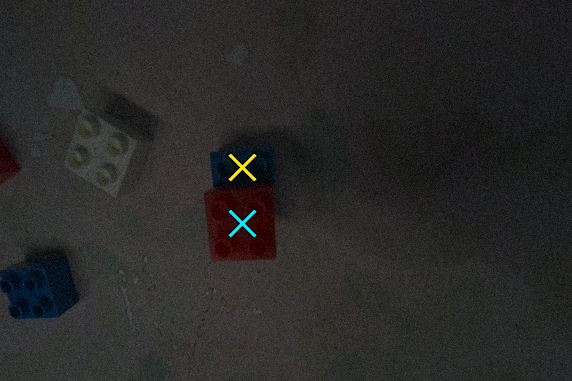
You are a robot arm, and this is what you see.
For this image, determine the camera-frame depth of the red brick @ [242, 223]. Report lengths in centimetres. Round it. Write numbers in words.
Fourteen centimetres.
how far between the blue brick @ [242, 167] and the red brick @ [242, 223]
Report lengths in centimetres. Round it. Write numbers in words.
Three centimetres.
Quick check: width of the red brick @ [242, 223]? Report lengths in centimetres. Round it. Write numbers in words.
Three centimetres.
